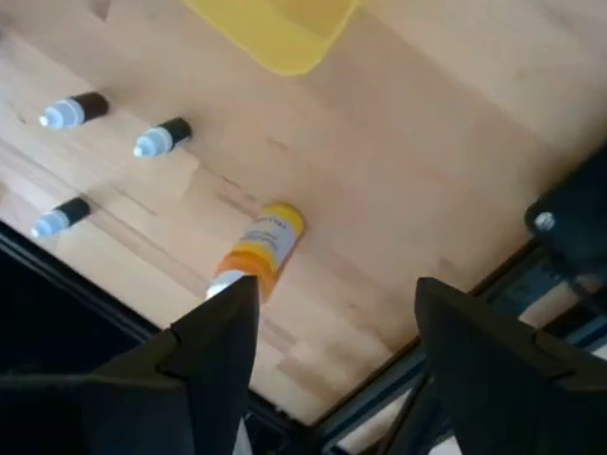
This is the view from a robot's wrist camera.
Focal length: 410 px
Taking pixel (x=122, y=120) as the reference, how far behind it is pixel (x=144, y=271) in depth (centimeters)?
6.9

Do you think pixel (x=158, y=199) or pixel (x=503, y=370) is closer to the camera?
pixel (x=503, y=370)

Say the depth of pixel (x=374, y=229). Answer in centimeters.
28.4

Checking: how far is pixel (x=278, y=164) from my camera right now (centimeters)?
28.1

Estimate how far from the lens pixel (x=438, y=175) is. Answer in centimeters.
25.5

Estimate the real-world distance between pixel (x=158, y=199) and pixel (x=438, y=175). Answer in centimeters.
20.9

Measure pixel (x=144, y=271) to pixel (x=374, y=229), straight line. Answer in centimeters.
21.2

